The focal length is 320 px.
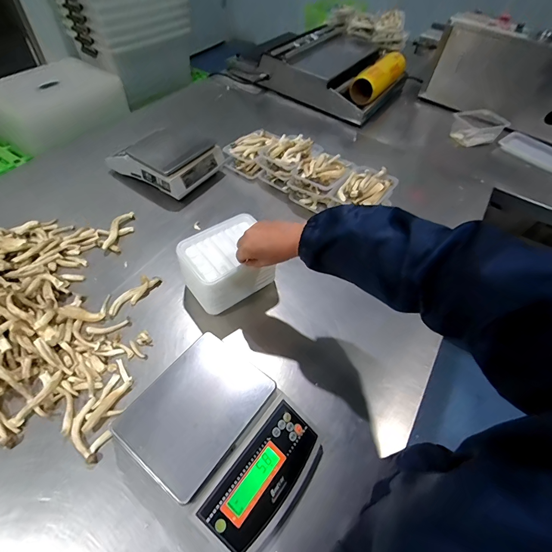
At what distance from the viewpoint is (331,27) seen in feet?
5.339

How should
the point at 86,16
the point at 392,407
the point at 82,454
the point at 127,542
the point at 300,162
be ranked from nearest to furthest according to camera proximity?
the point at 127,542 → the point at 82,454 → the point at 392,407 → the point at 300,162 → the point at 86,16

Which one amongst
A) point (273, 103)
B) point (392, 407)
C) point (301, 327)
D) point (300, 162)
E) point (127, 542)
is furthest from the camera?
point (273, 103)

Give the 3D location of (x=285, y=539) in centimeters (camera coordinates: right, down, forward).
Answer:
(1.3, 35.2, 43.1)

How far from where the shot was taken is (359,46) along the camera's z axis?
61.39 inches

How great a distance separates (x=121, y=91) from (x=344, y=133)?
1.972 metres

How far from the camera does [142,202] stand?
2.630ft

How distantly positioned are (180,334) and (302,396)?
24.6 cm

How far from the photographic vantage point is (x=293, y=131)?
128.9 centimetres

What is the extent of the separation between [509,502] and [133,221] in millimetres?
776

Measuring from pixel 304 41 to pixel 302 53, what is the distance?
46 mm

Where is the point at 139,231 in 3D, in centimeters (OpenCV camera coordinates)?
(-31.4, -10.3, 74.3)

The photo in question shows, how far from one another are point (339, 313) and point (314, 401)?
188 mm

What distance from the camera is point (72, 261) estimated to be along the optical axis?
2.207ft

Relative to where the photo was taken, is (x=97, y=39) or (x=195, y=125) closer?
(x=195, y=125)

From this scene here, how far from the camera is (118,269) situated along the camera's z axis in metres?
0.678

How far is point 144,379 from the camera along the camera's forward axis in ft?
1.781

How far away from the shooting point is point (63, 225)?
2.442 ft

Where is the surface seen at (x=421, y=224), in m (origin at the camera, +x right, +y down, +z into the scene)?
(0.173, -0.062, 0.386)

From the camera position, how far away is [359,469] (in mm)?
479

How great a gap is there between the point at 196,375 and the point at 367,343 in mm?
326

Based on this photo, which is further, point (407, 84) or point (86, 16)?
point (86, 16)

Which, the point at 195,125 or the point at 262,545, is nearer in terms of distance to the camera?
the point at 262,545
